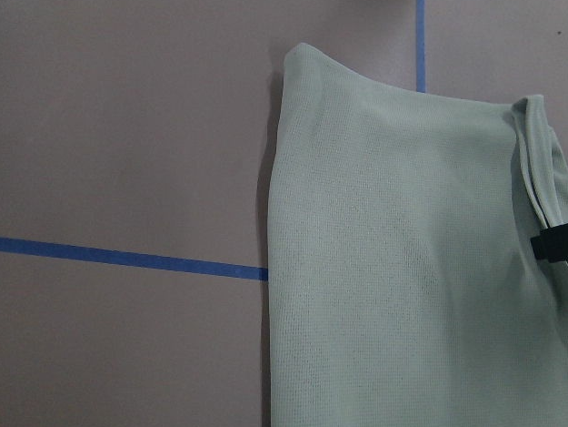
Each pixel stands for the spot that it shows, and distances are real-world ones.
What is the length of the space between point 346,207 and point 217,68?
166 mm

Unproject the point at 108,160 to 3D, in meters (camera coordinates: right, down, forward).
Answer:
(-0.137, -0.041, 0.331)

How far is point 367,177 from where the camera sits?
1.247 feet

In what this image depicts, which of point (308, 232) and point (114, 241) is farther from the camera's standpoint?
point (308, 232)

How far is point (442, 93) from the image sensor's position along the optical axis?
16.89 inches

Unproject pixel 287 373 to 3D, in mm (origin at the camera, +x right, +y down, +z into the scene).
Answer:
(3, 121, 320)

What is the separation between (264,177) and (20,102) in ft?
0.648

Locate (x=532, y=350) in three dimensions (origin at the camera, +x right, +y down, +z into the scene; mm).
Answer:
(221, 123, 374)

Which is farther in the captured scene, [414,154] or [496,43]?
[496,43]

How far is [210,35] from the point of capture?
38.1 cm

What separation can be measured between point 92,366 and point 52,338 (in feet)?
0.110

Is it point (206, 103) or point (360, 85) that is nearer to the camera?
point (206, 103)

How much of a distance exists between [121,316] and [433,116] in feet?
1.097

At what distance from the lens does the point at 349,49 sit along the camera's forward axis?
415mm

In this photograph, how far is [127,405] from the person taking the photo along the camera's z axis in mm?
290

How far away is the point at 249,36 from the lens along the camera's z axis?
0.391 m

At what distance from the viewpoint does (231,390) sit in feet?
1.012

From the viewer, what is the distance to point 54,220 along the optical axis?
31.0cm

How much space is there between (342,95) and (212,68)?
0.121 meters

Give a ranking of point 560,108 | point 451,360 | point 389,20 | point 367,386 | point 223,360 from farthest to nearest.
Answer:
point 560,108 → point 389,20 → point 451,360 → point 367,386 → point 223,360

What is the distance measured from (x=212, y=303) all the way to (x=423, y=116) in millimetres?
268

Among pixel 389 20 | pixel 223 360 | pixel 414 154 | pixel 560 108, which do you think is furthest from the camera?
pixel 560 108

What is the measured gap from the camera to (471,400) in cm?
35.1
